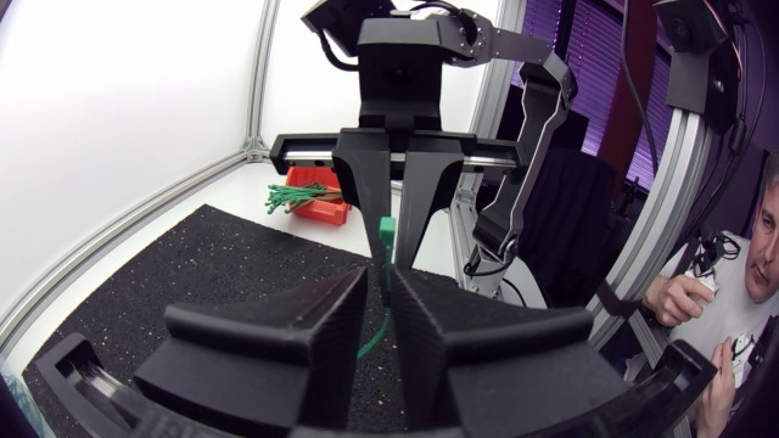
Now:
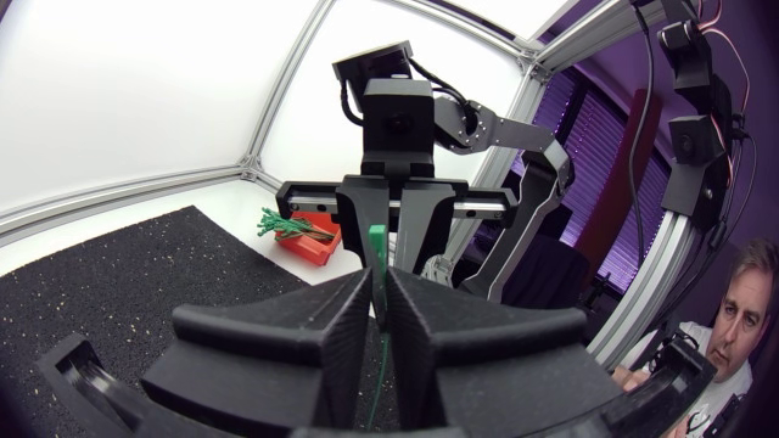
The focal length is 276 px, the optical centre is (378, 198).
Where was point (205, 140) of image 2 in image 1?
[200, 139]
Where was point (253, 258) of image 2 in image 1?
[272, 236]
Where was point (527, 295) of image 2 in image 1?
[558, 210]
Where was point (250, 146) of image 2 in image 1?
[248, 126]
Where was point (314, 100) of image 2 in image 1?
[296, 66]
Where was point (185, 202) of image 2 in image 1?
[198, 203]
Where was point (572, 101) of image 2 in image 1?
[565, 4]
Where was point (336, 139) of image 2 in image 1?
[328, 97]
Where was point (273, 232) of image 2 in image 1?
[282, 207]
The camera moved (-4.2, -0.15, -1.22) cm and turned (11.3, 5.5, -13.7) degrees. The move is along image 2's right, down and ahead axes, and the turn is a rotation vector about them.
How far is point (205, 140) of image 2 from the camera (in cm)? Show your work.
In image 1: (200, 139)
Lens distortion: too large to triangulate
Depth ≈ 63.7 cm
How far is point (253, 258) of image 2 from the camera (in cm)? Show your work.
In image 1: (272, 236)
Lens distortion: too large to triangulate
Depth ≈ 49.4 cm
